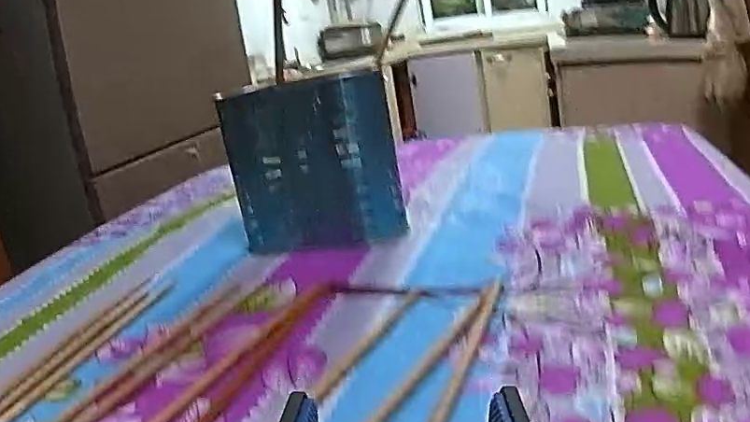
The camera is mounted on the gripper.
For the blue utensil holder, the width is 13.8 centimeters.
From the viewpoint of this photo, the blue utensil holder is 44.0 centimeters away.
